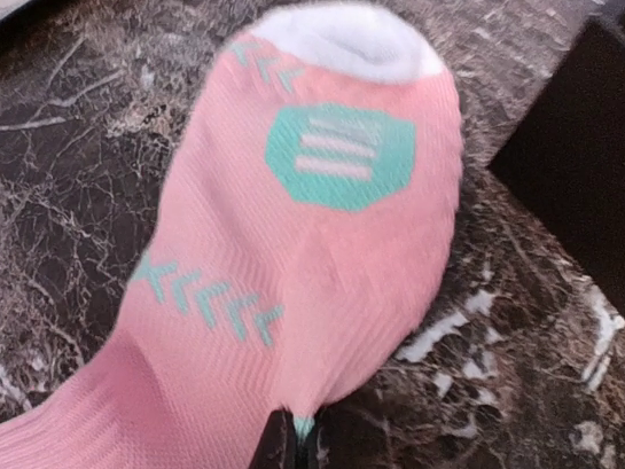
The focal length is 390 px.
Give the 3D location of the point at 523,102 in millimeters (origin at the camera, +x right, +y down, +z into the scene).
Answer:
(99, -61, 158)

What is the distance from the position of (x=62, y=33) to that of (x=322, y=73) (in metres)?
0.15

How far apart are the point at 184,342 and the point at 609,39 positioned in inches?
5.54

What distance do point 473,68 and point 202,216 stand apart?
14.0cm

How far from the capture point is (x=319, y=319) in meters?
0.11

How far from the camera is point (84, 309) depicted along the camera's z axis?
110mm

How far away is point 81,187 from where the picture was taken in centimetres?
12.7

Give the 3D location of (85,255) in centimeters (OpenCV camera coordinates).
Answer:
(-7.6, 0.7, 11.7)

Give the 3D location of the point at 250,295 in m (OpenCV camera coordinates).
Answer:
(-0.018, 0.017, 0.110)

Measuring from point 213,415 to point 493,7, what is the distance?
9.70 inches

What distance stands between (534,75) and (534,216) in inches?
3.40

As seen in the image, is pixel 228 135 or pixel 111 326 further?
pixel 228 135

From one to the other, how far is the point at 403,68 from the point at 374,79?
15 millimetres

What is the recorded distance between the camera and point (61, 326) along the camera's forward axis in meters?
0.11

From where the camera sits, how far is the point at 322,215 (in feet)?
0.40

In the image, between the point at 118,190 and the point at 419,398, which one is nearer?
the point at 419,398

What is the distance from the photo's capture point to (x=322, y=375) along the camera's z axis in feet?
0.34

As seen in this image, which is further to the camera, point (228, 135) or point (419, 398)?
point (228, 135)

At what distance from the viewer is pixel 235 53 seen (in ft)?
0.47

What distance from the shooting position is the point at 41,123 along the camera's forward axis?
13.8cm

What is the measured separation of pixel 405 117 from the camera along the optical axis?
13.4 centimetres
